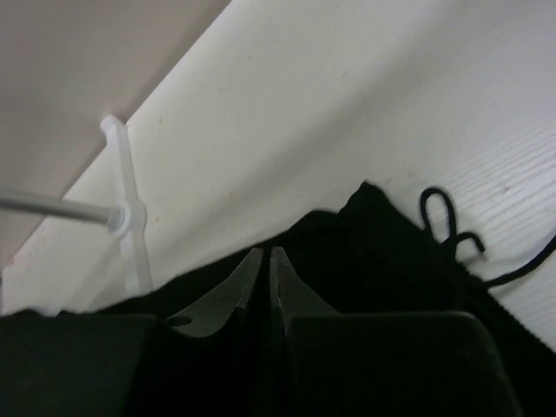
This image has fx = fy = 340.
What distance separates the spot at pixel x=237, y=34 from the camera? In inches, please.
16.9in
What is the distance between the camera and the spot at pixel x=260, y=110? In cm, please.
38.6cm
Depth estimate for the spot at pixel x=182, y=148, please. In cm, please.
45.8cm
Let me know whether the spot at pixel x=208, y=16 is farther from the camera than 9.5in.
yep
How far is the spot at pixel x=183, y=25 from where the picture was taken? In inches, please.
18.6in
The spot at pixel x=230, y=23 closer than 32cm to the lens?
nope
